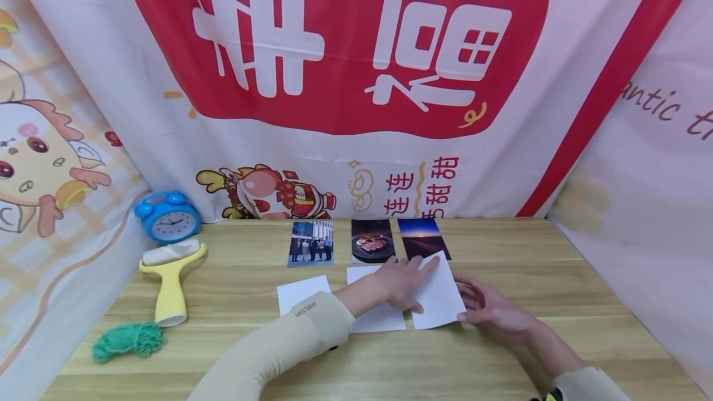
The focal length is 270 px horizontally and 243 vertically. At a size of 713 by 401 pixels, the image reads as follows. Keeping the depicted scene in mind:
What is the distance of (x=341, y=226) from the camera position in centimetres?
69.9

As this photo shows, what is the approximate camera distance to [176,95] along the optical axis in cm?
51.1

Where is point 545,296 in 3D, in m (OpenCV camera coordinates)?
(0.377, 0.221, 0.549)

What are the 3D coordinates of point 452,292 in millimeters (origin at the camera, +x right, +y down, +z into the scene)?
(169, 193, 502)

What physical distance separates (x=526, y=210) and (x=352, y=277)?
0.527 meters

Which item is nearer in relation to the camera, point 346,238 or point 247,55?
point 247,55

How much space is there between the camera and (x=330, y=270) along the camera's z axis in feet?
1.941

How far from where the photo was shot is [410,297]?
493mm

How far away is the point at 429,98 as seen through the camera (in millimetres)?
523

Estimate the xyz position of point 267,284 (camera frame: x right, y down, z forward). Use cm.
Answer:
(-20.0, 19.8, 56.5)

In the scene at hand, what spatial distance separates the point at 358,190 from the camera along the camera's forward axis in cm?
65.9

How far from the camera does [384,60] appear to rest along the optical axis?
47.1cm

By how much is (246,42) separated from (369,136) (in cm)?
27.8

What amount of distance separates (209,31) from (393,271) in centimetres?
54.3

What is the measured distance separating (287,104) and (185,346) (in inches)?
19.79

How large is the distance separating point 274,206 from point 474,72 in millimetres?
556

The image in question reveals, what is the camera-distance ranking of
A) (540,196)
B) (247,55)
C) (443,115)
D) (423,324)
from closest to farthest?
(247,55) → (423,324) → (443,115) → (540,196)

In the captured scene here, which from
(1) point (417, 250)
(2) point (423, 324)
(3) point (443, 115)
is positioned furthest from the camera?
(1) point (417, 250)

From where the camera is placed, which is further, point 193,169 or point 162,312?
point 193,169

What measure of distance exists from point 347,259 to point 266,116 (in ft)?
1.236

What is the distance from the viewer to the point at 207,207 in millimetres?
672

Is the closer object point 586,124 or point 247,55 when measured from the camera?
point 247,55

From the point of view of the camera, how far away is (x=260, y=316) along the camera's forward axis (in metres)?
0.506
